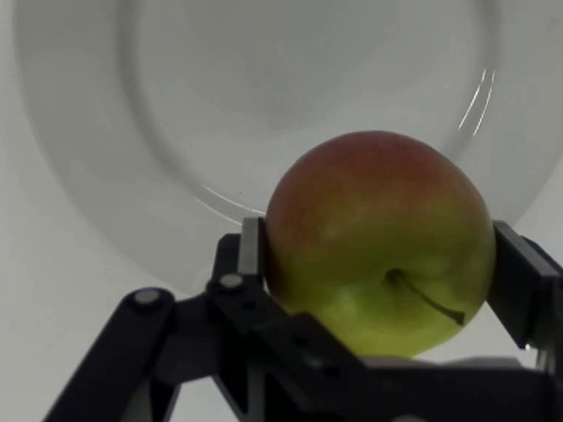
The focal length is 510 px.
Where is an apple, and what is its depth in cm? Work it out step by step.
Location: (374, 212)
Opposite edges: (280, 180), (481, 305)
Size in the image = sqrt((481 - 280)**2 + (305 - 180)**2) = 237 px
Real size ~ 6.8 cm
Distance from the camera = focal length * real size / size in the image = 510 * 6.8 / 237 = 14.6 cm
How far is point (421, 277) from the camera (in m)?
0.138
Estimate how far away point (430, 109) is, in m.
0.245
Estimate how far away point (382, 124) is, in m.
0.245
